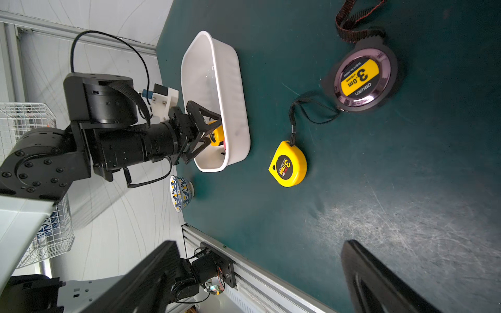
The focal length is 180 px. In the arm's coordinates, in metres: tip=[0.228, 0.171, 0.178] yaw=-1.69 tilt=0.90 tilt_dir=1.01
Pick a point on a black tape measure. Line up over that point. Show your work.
Black tape measure: pixel (359, 82)
Going straight down, the gripper lands at: (366, 186)
Gap right in the picture ≈ -0.001 m
Gap up in the picture ≈ 0.105 m
Picture right, in the arm's axes = (cos(yaw), sin(yaw)) = (cos(-1.69), sin(-1.69)) = (-0.119, -0.993)
Picture up, in the arm's axes = (-sin(yaw), cos(yaw)) = (0.993, -0.119)
Move = gap right * picture right + gap up * picture up = -0.001 * (-0.119, -0.993) + 0.105 * (0.993, -0.119) = (0.104, -0.012) m
Target = tip + move = (0.228, 0.171) + (0.104, -0.012) = (0.332, 0.159) m
Length of the move = sqrt(0.104^2 + (-0.012)^2) = 0.105 m
Lined up already (within 0.02 m)? 0.105 >= 0.02, so no
